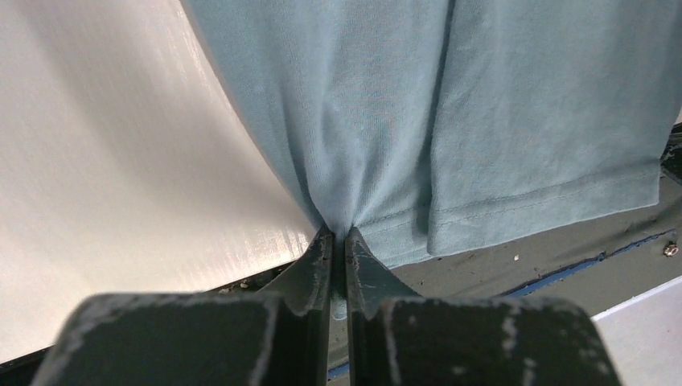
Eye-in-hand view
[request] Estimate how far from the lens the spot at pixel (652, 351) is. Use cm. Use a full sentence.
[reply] Measured from the camera, the spot at pixel (652, 351) is 32.3 centimetres away.
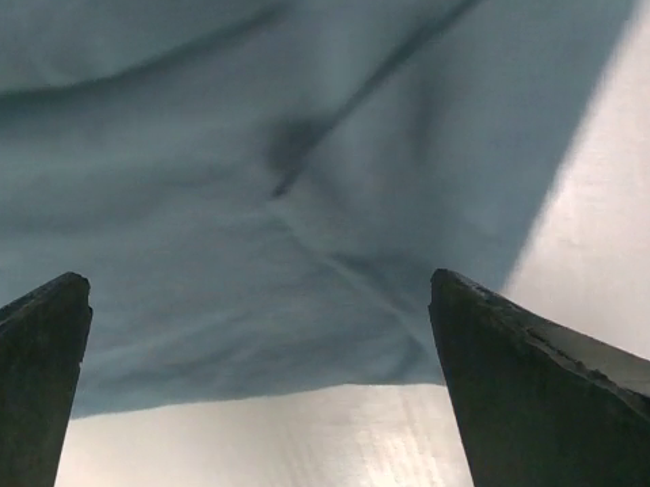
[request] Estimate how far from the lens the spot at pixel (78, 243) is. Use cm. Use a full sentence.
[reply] Measured from the camera, the spot at pixel (78, 243) is 19.2 centimetres away.
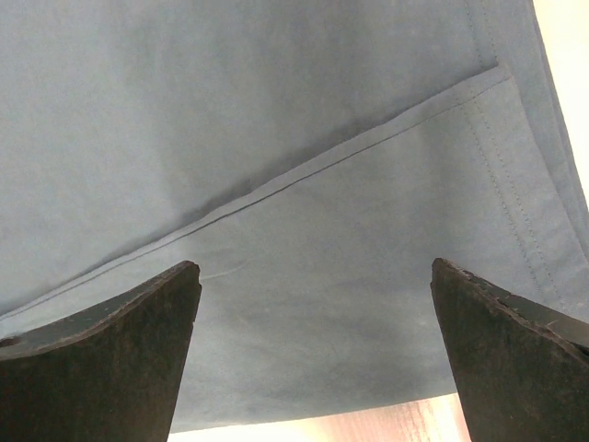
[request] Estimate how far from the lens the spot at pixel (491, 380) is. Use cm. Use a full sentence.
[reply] Measured from the camera, the spot at pixel (491, 380) is 9.7 centimetres away.
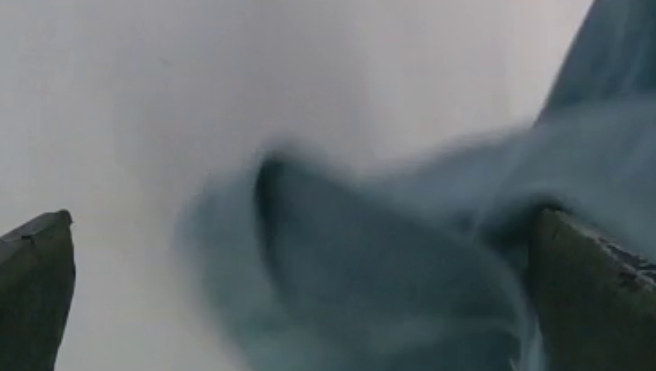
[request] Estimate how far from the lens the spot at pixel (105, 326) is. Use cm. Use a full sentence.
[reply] Measured from the camera, the spot at pixel (105, 326) is 30.7 centimetres away.
